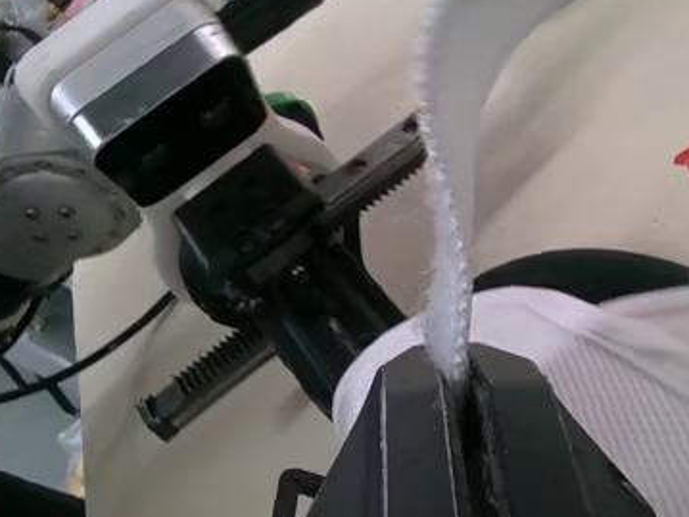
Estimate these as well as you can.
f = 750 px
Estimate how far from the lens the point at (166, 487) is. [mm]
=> 297 mm
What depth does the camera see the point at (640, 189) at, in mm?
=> 215 mm
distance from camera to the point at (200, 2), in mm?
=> 169 mm
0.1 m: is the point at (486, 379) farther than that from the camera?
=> no
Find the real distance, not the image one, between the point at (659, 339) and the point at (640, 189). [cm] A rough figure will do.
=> 10 cm
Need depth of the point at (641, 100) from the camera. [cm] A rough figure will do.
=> 24 cm
